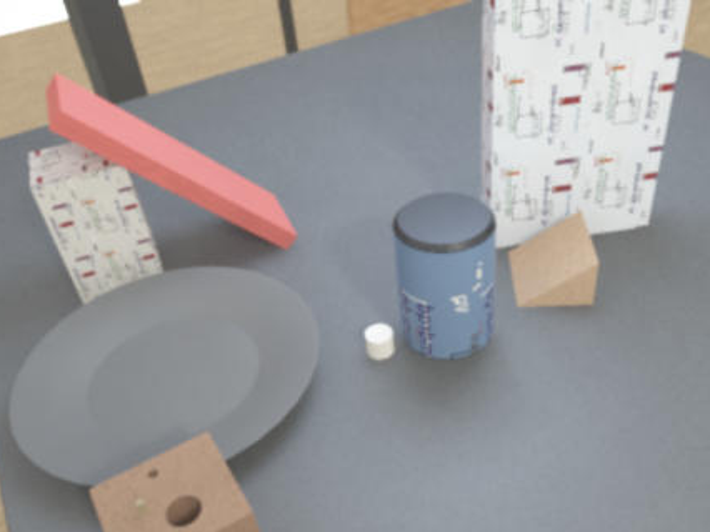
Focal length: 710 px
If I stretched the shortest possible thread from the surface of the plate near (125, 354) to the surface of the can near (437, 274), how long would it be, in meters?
0.066 metres
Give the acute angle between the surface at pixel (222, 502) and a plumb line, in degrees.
90°
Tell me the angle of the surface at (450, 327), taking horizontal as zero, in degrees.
90°
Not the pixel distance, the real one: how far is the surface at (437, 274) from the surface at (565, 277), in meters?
0.137 metres
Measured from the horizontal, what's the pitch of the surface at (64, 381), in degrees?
20°
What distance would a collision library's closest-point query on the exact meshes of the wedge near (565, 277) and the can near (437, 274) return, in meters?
0.028 metres
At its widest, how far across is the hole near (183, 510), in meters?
0.020 metres
